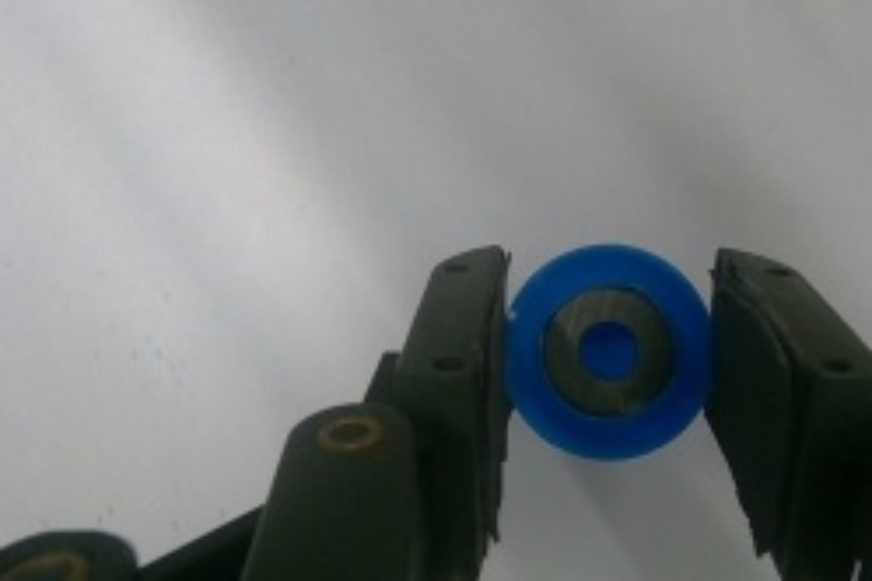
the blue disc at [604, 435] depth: 8.8 cm
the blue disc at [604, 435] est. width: 2.4 cm
